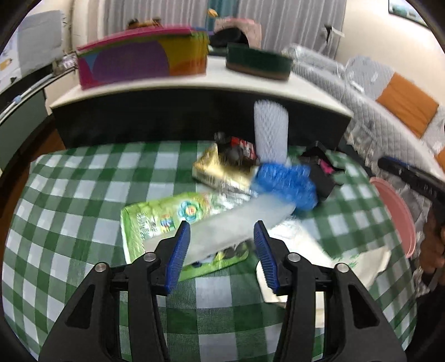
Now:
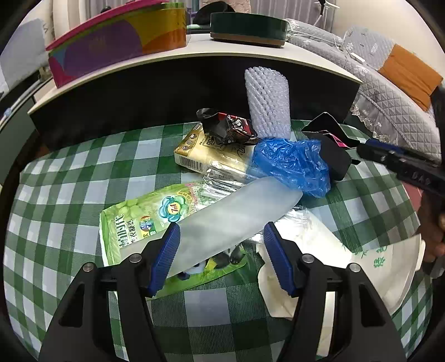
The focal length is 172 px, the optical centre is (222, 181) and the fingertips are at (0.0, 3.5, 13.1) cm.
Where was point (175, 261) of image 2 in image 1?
[189, 255]
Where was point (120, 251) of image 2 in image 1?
[142, 243]
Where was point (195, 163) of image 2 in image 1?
[209, 177]
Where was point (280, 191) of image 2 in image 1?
[279, 204]
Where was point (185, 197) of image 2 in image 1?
[201, 203]
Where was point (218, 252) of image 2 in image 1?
[226, 247]
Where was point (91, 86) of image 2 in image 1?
[119, 96]
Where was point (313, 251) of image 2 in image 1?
[300, 251]
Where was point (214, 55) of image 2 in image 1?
[230, 88]
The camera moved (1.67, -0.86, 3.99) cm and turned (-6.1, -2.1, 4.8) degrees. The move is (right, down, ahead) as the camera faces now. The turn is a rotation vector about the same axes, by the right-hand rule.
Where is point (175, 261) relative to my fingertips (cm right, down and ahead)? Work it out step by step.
In image 1: (189, 255)
Lens distortion: too large to triangulate
Estimated depth ~ 11.4 cm
Right of the camera ~ -3.5 cm
Down from the camera ~ 5.9 cm
Offset = (right, down, depth) - fingertips = (-3.5, 5.9, 11.4) - (0.0, 3.5, 13.1) = (-3.5, 2.4, -1.7) cm
Between the fingers? no
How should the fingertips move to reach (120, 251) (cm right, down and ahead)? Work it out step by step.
In image 1: (142, 243)
Lens distortion: too large to triangulate
Estimated depth ~ 11.3 cm
Right of the camera ~ -8.3 cm
Down from the camera ~ 5.7 cm
Offset = (right, down, depth) - fingertips = (-8.3, 5.7, 11.3) - (0.0, 3.5, 13.1) = (-8.3, 2.2, -1.8) cm
Between the fingers? no
